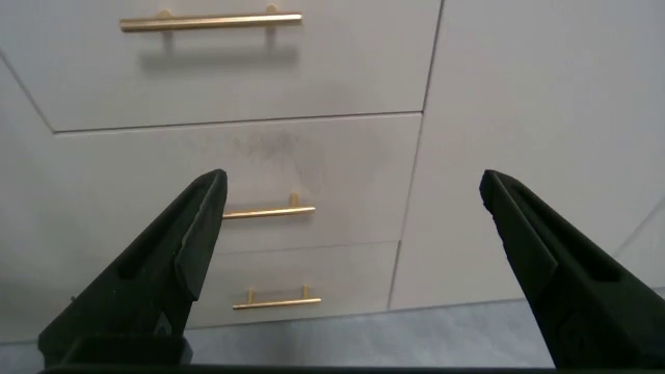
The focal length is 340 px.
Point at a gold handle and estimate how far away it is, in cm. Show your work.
Pixel: (164, 22)
Edge pixels: (119, 22), (301, 14)
Size in pixels = √((301 − 119)² + (22 − 14)²) = 182 px
Actual size ≈ 14.1 cm
Depth = focal length × actual size ÷ size in pixels = 340 × 14.1 ÷ 182 = 26.3 cm
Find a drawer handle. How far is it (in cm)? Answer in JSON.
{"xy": [306, 300], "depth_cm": 59.0}
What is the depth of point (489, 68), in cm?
34.5
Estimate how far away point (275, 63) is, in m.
0.320
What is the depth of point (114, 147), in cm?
36.2
